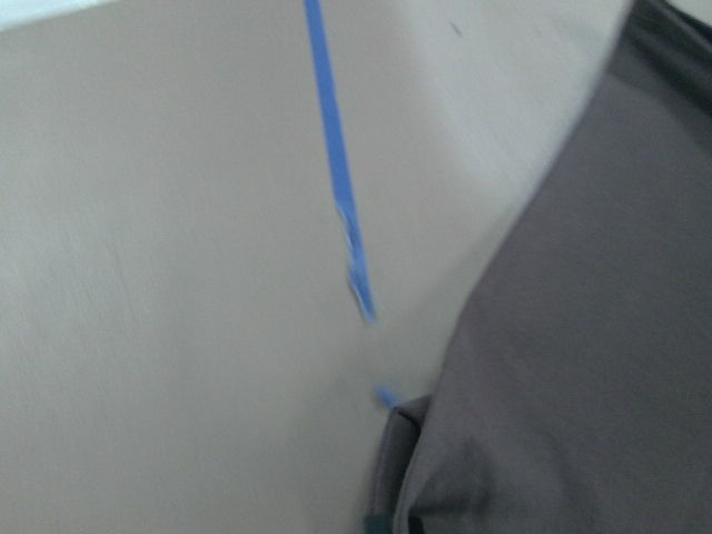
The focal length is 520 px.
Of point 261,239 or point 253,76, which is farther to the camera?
point 253,76

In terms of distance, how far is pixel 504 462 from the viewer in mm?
197

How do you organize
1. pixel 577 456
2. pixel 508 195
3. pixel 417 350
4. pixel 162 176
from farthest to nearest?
pixel 162 176
pixel 508 195
pixel 417 350
pixel 577 456

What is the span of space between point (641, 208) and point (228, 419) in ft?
0.680

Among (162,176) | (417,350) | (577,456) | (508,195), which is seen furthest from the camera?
(162,176)

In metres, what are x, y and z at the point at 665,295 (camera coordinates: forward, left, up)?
(0.218, -0.130, -0.011)

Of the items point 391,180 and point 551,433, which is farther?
point 391,180

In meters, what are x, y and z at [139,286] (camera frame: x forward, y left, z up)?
(0.259, 0.108, -0.008)

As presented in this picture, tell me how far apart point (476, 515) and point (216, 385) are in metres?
0.121

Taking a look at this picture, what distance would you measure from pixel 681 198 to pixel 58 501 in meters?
0.306

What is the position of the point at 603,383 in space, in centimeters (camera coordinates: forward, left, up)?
(20.7, -9.9, -4.5)

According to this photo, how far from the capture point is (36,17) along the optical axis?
0.357m

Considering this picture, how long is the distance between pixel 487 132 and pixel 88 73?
0.250 m

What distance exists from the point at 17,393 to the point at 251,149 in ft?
0.547

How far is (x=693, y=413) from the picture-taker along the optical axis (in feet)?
0.650

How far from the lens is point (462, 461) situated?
0.654ft

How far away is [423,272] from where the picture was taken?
9.39 inches

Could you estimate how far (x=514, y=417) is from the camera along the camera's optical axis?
0.675 ft

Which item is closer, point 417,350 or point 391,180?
point 417,350

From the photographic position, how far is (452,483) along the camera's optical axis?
197 mm

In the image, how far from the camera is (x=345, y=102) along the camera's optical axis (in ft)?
0.933

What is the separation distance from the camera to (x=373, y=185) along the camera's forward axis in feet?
0.856

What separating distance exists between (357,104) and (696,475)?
22.8cm
